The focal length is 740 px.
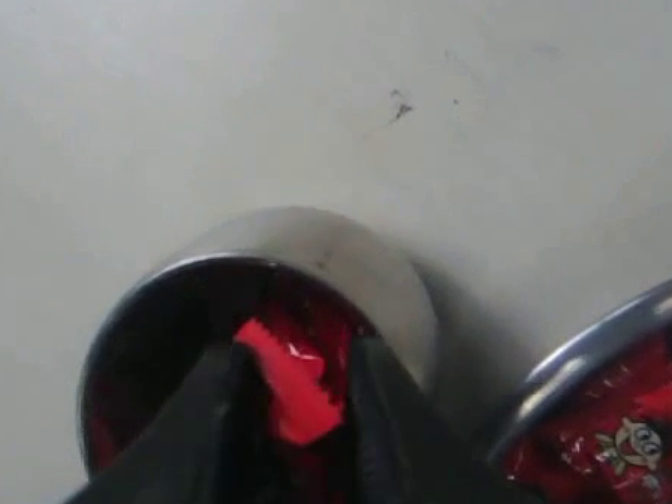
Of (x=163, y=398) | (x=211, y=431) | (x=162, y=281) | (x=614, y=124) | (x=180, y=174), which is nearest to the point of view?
(x=211, y=431)

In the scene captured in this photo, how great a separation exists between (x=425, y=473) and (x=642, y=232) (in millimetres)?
141

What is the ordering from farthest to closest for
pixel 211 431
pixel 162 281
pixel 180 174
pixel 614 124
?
pixel 180 174 → pixel 614 124 → pixel 162 281 → pixel 211 431

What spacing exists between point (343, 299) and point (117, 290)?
0.390 feet

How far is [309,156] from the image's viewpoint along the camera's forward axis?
0.211 m

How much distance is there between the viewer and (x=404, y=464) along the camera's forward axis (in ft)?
0.271

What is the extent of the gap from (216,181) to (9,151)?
0.068m

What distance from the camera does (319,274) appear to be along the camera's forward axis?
13.4 centimetres

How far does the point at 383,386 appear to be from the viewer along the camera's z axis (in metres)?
0.100

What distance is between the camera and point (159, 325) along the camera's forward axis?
15.5cm

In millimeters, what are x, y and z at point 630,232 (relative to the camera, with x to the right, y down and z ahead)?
(77, -5, 200)

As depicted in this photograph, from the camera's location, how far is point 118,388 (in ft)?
0.504

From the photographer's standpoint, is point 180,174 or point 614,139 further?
point 180,174

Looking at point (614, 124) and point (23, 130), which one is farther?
point (23, 130)

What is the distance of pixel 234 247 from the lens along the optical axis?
0.143m

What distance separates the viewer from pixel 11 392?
23.9cm

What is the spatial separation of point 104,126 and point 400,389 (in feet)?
0.507

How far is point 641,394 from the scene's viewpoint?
17.5cm

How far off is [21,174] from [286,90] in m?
0.089

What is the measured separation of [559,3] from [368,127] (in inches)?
2.33

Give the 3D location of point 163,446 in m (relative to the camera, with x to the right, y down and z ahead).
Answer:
(-0.019, 0.022, 0.084)

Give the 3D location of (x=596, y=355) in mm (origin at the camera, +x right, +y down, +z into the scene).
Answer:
(58, 23, 170)

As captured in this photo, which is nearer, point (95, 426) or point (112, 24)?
point (95, 426)
